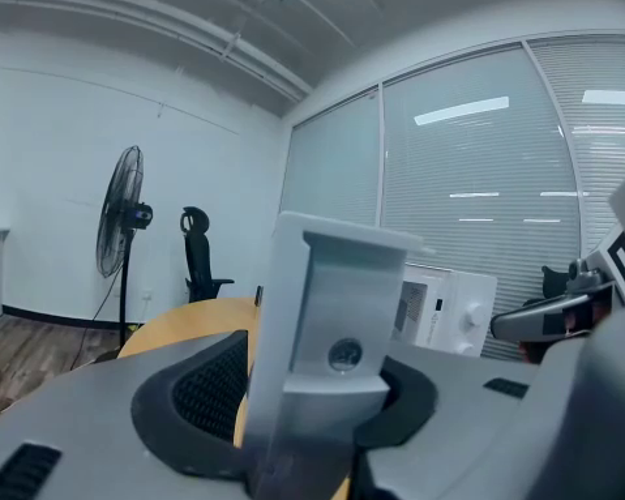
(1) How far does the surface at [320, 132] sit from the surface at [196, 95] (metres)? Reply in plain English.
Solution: My estimate is 1.34m.
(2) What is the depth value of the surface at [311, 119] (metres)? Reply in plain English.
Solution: That's 1.80m.
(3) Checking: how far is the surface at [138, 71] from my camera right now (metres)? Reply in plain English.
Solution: About 0.98m from the camera.
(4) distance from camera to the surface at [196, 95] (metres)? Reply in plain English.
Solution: It's about 1.43m away.
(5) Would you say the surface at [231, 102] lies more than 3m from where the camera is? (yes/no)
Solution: no
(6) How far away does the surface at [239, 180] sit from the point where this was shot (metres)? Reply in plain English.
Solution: Looks like 1.86m.
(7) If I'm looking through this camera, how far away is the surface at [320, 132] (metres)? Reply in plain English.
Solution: About 1.69m from the camera.
